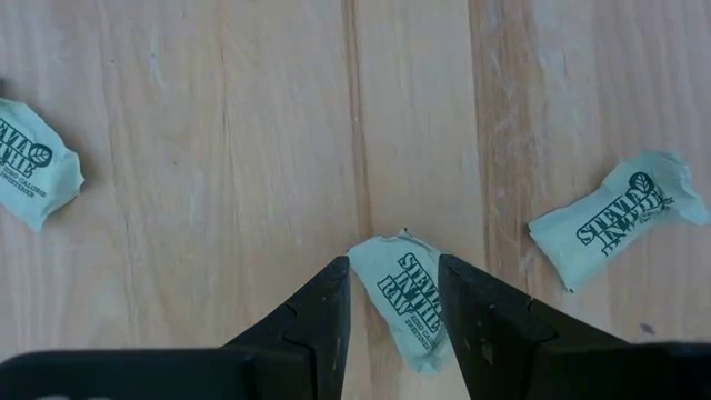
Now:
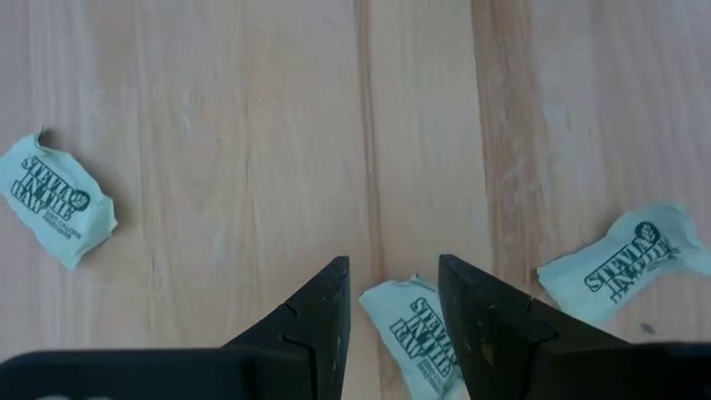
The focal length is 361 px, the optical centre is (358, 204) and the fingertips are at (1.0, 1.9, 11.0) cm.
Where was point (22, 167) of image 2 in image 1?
out of view
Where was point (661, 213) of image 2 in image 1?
[656, 162]
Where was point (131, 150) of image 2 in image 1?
[96, 100]
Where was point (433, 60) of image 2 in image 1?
out of view
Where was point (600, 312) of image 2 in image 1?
[591, 265]
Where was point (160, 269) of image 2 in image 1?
[134, 229]
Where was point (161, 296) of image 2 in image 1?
[137, 257]
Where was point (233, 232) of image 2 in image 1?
[212, 188]
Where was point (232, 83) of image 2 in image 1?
[204, 26]
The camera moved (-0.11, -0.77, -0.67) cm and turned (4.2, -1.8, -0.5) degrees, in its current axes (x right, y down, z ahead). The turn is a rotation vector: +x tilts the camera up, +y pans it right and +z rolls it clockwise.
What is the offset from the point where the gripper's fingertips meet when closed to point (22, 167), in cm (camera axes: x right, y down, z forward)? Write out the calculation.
In image 1: out of view, so can't triangulate
Depth ≈ 14.4 cm
Right of the camera ≈ -13.6 cm
Down from the camera ≈ -1.5 cm
From the fingertips = (right, down, depth) − fingertips = (-13.6, -1.5, 14.4) − (1.0, 1.9, 11.0) = (-14.6, -3.4, 3.4) cm
Between the fingers? no
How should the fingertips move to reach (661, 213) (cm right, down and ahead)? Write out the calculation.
In image 1: (656, 162)
Lens distortion: small
With the camera's turn undone = (656, 162) rotated by (-4.2, 1.8, 0.5) degrees = (674, 191)
Disparity in y = 191 − 213 = -22 px
Pixels from centre = 191 − 204 = -13 px
Depth = (focal length × move down − pixels from centre × move ahead) ÷ disparity = (361 × (-0.77) − (-13) × (-0.67)) ÷ (-22) = (-277.97 − 8.71) ÷ (-22) = -286.68 ÷ (-22) = 13.0 cm
Right of the camera ≈ 11.1 cm
Down from the camera ≈ 0.4 cm
From the fingertips = (right, down, depth) − fingertips = (11.1, 0.4, 13.0) − (1.0, 1.9, 11.0) = (10.1, -1.5, 2.0) cm
Between the fingers? no
